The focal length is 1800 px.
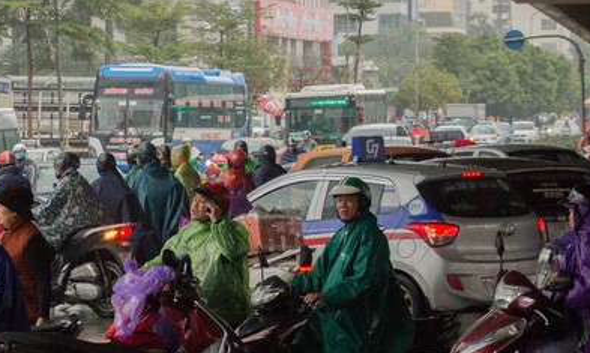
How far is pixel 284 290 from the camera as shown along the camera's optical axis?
368 inches

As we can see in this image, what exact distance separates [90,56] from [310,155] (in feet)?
162

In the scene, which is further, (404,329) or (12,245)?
(12,245)

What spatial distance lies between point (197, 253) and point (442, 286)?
5407mm

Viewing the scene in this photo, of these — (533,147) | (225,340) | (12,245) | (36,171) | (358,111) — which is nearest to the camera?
(225,340)

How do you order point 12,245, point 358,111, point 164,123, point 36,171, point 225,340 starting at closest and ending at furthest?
point 225,340, point 12,245, point 36,171, point 164,123, point 358,111

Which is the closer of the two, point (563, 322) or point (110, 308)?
point (563, 322)

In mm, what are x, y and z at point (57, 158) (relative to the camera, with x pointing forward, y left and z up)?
(17278, 2282, 174)

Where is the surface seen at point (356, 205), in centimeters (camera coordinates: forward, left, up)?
(965, -33, -15)

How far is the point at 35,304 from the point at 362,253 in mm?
3157

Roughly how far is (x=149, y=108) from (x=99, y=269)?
111 feet

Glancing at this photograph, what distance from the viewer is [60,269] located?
17.1 meters

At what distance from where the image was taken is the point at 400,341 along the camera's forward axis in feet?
32.1

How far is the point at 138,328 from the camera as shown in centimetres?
948

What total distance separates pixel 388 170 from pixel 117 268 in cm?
339

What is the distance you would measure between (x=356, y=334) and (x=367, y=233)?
0.54 m

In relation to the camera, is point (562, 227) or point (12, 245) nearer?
point (12, 245)

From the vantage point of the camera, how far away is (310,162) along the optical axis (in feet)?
85.1

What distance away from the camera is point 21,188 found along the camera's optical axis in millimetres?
11853

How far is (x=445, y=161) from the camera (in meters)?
16.8

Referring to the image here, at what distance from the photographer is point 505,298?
934cm

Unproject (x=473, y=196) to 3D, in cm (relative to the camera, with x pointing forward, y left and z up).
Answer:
(1542, -152, -17)

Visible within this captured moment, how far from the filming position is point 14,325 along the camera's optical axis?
9.36 meters
